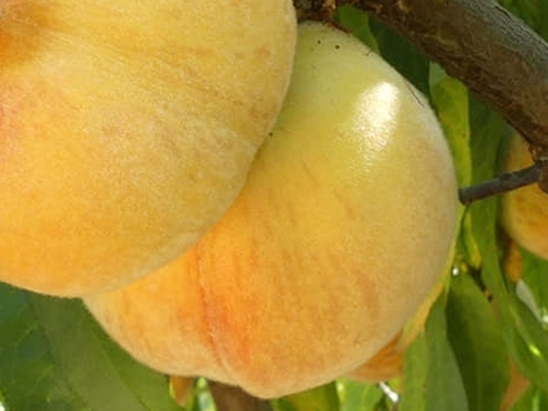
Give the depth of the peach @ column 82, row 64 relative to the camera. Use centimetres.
32.7 cm
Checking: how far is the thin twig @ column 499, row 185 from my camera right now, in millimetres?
449 mm
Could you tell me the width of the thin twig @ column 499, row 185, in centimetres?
0.4 cm
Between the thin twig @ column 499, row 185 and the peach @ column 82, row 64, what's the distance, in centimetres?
15.4 cm
